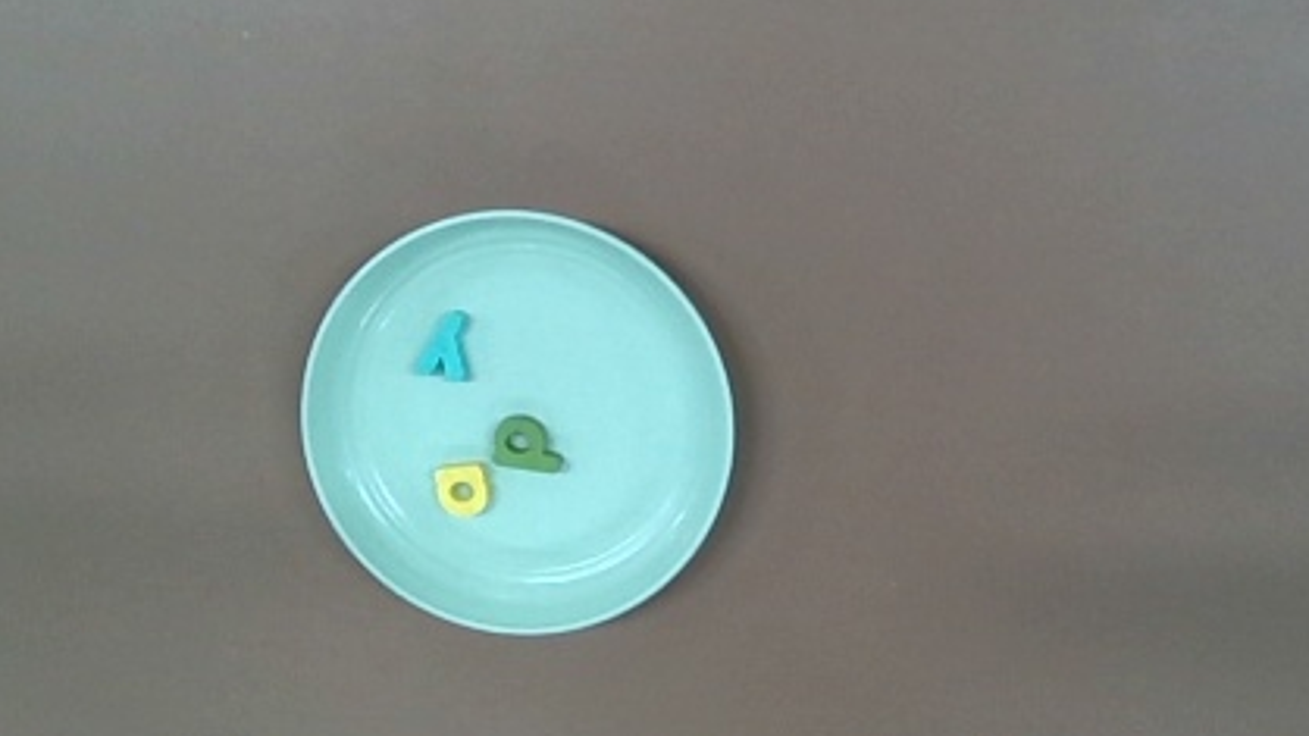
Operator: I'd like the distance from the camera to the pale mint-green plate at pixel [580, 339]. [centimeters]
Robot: 56.2 centimeters
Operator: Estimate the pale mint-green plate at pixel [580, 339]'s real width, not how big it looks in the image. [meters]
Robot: 0.198 meters
